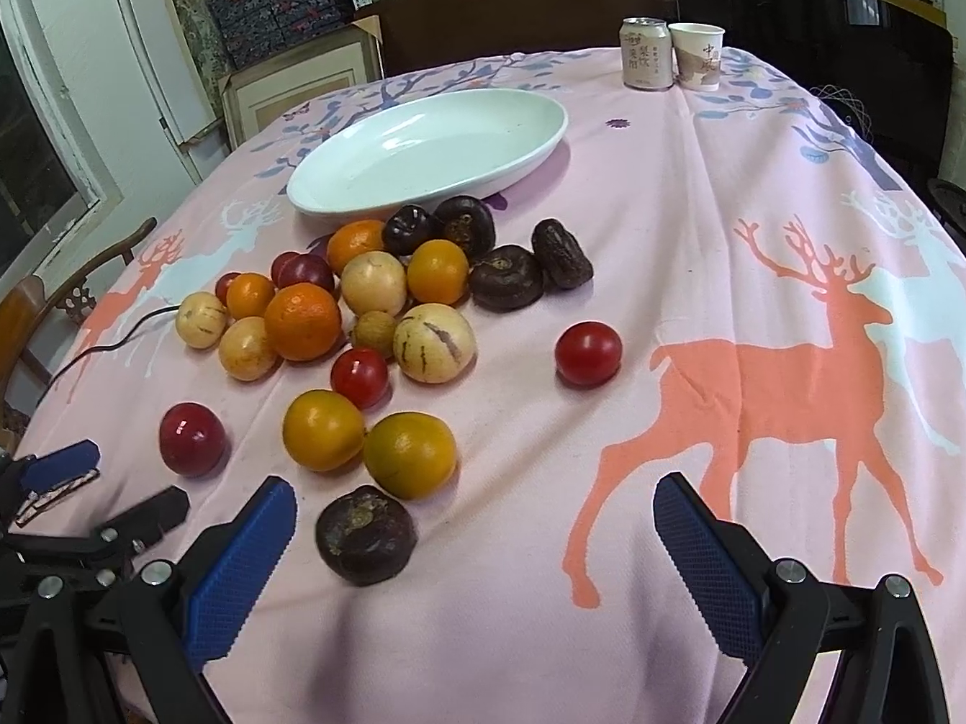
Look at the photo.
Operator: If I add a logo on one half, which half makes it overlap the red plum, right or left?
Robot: left
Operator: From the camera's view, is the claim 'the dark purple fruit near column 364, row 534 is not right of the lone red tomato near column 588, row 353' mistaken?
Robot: no
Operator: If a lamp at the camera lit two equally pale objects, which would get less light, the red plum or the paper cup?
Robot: the paper cup
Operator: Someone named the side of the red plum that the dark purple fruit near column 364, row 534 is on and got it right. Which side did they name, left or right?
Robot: right
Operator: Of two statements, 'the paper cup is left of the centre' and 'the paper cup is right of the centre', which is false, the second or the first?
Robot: the first
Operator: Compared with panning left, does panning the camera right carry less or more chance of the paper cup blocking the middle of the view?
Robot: more
